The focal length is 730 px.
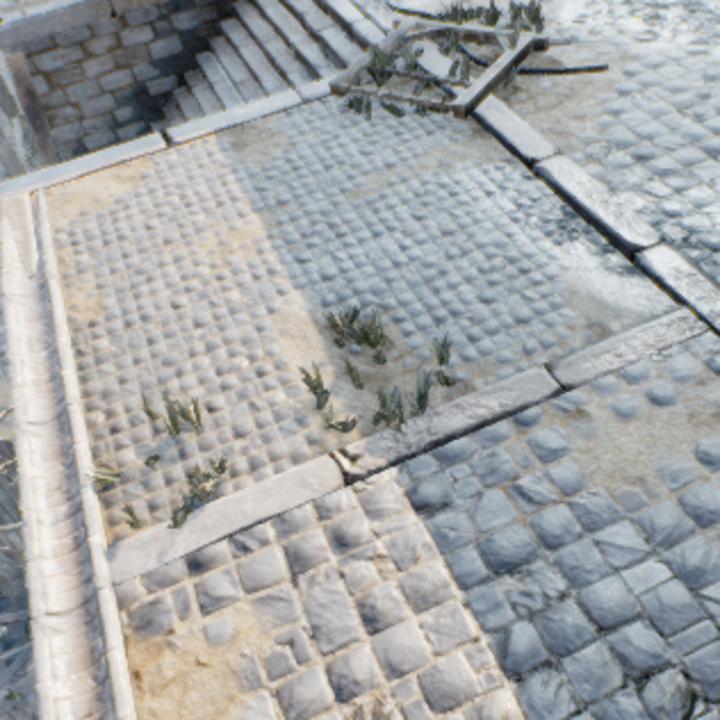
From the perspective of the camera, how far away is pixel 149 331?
18.2ft

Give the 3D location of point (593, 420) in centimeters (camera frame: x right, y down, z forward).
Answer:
(138, 37, 415)

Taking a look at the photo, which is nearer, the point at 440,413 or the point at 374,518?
the point at 374,518

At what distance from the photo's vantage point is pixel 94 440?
483cm

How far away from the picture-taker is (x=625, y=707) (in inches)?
118

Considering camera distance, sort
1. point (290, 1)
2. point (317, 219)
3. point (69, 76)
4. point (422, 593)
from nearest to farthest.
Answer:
1. point (422, 593)
2. point (317, 219)
3. point (290, 1)
4. point (69, 76)

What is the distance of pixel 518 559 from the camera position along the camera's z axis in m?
3.61

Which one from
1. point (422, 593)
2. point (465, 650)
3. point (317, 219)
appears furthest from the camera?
point (317, 219)

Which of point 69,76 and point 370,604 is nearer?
point 370,604

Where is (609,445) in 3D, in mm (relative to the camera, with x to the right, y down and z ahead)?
(1431, 500, 4003)

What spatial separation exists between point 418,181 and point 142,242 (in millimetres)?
2366

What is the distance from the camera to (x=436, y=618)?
3467 mm

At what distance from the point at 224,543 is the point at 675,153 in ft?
15.3

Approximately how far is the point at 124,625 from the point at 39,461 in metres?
1.39

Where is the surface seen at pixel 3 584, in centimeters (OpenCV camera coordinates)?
(-387, 251, 816)

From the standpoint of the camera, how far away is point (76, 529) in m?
4.26

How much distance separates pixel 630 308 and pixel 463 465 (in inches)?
66.7

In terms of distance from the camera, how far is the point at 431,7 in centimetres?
880

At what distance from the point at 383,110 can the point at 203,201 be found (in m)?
2.00

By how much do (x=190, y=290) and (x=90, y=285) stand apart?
883 mm

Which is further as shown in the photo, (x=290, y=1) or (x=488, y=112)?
(x=290, y=1)

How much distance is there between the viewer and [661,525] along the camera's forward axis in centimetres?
359

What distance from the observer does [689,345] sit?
14.5 ft
